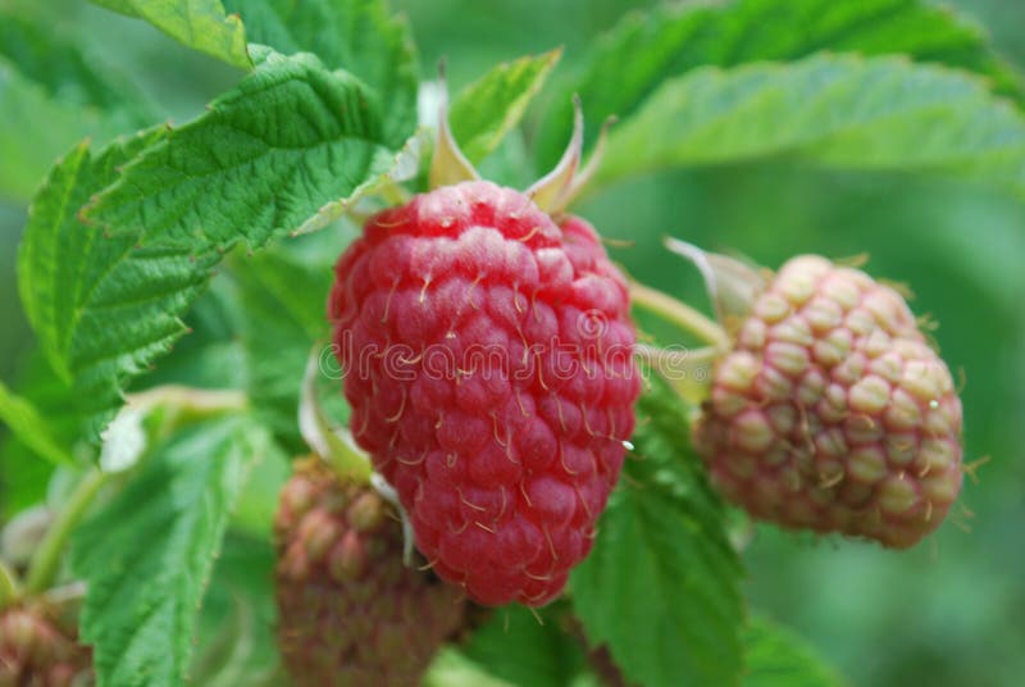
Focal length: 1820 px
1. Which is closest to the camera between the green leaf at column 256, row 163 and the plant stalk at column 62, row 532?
The green leaf
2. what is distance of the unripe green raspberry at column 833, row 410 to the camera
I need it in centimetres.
11.5 centimetres
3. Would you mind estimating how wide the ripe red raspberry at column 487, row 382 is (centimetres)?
1.6 centimetres
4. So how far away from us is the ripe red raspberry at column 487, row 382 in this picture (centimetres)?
10.2 centimetres
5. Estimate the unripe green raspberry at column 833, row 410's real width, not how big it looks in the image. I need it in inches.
0.6 inches
